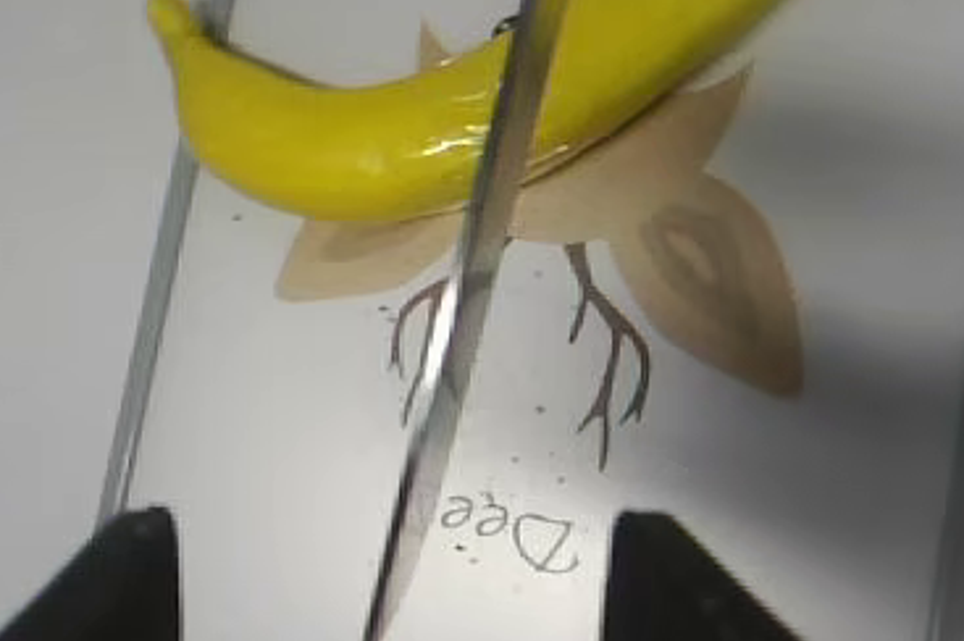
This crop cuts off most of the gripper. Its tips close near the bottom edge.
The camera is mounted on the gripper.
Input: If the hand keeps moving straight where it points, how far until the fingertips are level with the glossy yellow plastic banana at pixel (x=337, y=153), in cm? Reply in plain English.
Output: In the pointing direction, the distance still to close between the jaws and the glossy yellow plastic banana at pixel (x=337, y=153) is 21.0 cm.
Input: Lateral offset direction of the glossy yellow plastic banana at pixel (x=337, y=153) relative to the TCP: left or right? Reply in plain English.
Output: Compared with the jaws, the glossy yellow plastic banana at pixel (x=337, y=153) is off to the left.
